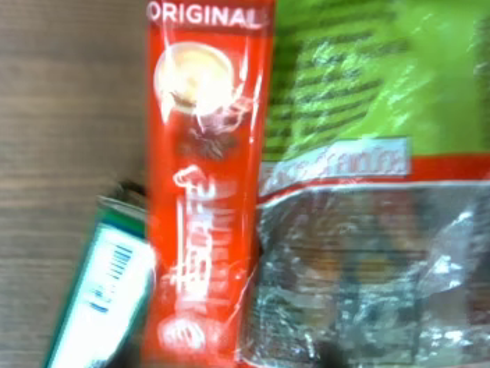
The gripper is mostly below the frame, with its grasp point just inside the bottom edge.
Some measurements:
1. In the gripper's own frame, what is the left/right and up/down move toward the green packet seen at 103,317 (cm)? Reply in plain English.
Shift 3.8 cm to the left and 2.2 cm down.
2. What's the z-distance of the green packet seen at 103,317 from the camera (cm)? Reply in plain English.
Maybe 14.1 cm.
